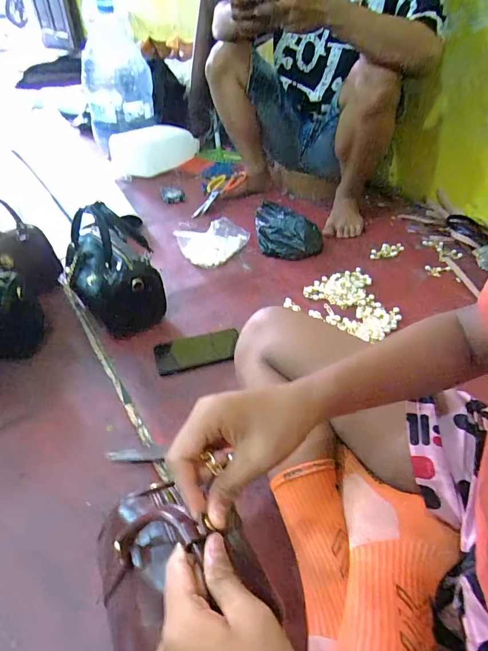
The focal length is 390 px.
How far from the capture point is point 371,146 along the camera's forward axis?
1.181 meters

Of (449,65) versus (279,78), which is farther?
(279,78)

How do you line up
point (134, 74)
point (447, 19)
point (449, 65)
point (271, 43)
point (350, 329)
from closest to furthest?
point (350, 329)
point (447, 19)
point (449, 65)
point (271, 43)
point (134, 74)

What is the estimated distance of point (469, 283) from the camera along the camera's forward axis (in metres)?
1.003

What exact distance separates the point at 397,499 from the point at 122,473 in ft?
1.226

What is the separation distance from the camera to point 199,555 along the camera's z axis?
0.902 ft

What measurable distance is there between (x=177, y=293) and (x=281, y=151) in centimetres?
77.4

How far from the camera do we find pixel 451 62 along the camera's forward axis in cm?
101.3

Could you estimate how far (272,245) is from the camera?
3.479ft

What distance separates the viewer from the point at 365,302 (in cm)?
89.3

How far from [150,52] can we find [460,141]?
5.737ft

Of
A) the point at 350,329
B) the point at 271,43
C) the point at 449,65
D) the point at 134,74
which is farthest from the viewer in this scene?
the point at 134,74

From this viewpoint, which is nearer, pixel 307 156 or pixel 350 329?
pixel 350 329

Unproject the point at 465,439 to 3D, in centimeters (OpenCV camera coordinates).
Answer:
(25.1, 12.9, 44.4)

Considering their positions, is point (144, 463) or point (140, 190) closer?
point (144, 463)

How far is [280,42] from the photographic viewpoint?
1.152 meters

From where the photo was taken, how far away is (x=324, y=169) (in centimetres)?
141.6

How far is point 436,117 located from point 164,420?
1167 mm

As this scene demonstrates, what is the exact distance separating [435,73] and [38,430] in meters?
1.230

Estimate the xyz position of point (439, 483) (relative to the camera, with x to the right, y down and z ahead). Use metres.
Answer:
(0.208, 0.169, 0.419)

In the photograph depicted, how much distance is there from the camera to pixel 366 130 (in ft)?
3.642

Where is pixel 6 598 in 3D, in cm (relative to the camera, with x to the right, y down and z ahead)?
(-27.6, 31.7, 45.6)

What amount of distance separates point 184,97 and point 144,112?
44.3 cm
